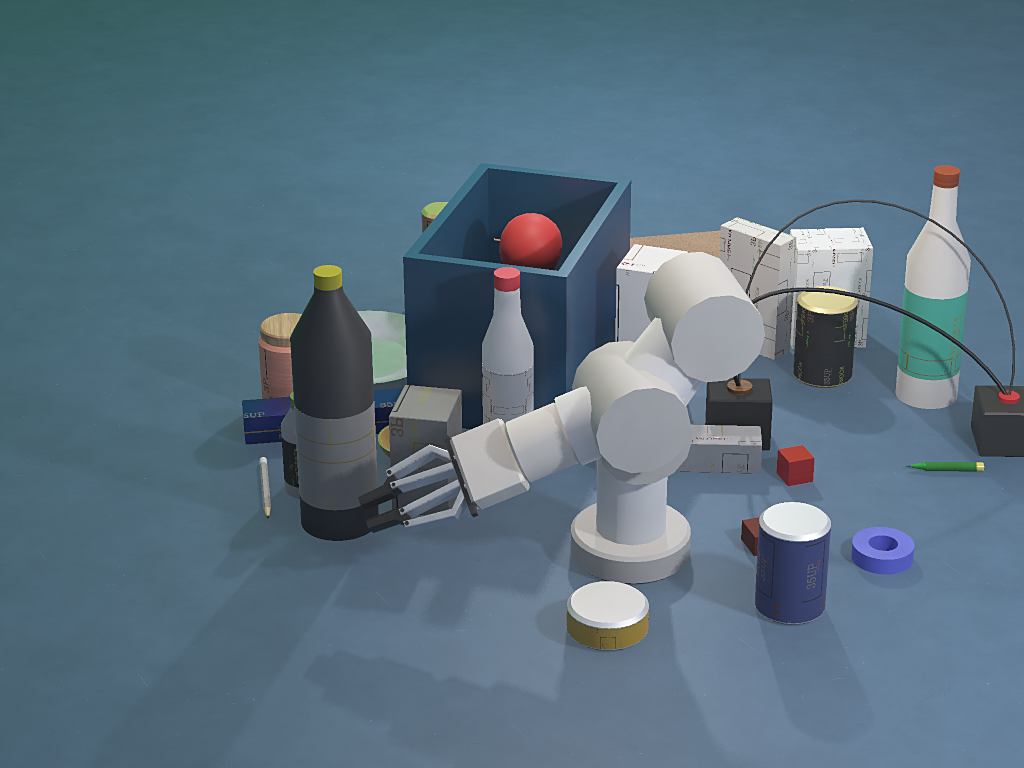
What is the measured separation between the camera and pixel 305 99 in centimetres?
367.9

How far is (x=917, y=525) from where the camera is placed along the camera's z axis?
2.485 m

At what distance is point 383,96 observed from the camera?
3689 mm

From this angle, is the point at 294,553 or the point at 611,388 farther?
the point at 294,553

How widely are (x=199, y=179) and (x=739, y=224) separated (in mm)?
956

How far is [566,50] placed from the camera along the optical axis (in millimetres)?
3883

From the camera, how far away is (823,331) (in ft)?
8.967

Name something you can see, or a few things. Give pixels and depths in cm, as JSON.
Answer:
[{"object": "pencil", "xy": [265, 486], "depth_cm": 255.4}, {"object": "box", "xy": [767, 278], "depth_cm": 279.8}]

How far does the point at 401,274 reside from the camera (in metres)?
3.076

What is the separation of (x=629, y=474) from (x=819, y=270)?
1.992ft

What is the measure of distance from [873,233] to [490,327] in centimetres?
84.3

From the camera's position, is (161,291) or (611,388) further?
(161,291)

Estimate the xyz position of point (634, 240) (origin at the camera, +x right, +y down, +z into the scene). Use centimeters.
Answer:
(16.8, -19.7, 303.6)

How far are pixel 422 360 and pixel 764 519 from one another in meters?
0.550

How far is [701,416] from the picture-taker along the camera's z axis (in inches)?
106.75

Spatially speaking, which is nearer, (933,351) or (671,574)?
(671,574)

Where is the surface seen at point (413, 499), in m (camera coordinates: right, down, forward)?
(-0.111, 0.131, 2.504)

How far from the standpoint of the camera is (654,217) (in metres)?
3.243
